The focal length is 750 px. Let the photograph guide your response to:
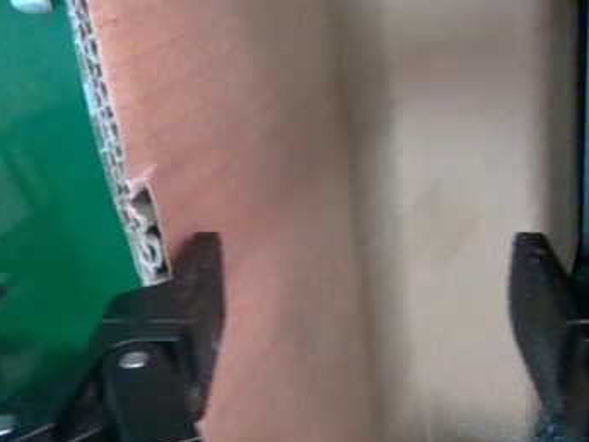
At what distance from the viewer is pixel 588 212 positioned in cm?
37.0

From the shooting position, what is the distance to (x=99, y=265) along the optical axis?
3.848 feet

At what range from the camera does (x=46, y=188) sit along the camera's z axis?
112.5 cm

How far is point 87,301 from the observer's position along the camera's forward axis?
123.0 centimetres

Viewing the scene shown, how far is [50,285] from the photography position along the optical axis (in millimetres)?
1250

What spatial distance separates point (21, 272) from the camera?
4.127 feet

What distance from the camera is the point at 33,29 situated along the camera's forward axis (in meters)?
0.978
